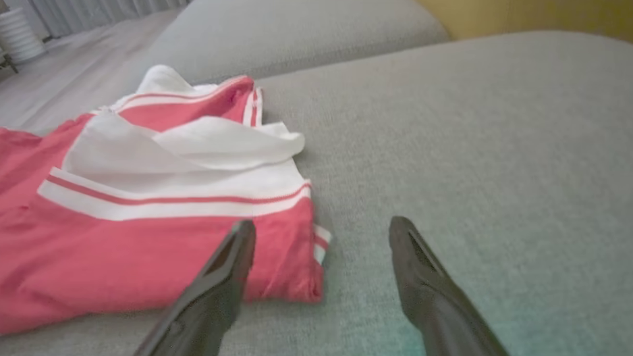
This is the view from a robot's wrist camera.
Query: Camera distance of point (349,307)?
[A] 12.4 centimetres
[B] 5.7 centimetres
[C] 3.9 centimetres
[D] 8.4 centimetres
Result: A
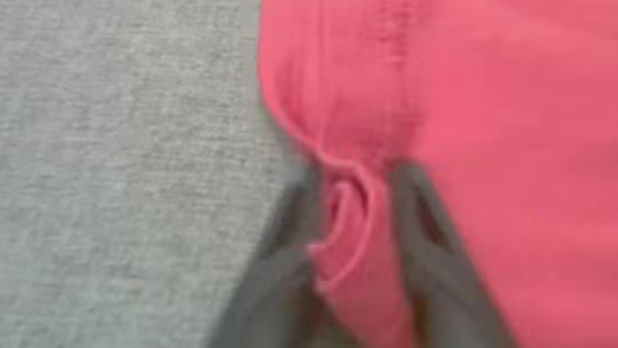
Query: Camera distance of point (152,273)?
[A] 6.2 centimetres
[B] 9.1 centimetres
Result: B
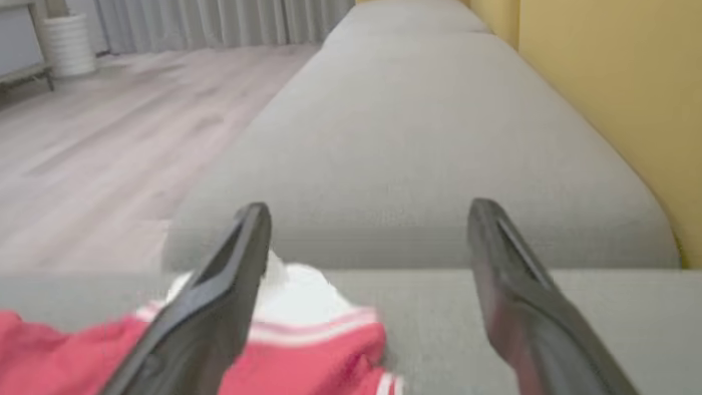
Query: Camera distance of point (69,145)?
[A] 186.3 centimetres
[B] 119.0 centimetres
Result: A
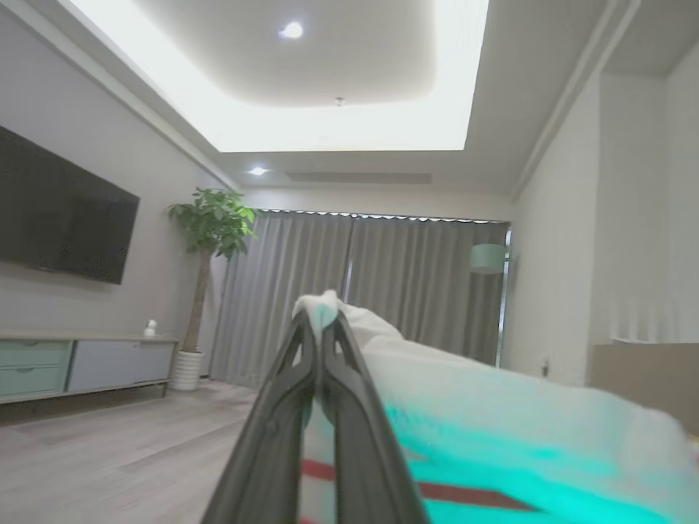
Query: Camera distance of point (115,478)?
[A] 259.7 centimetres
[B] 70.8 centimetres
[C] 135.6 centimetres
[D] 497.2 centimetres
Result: C
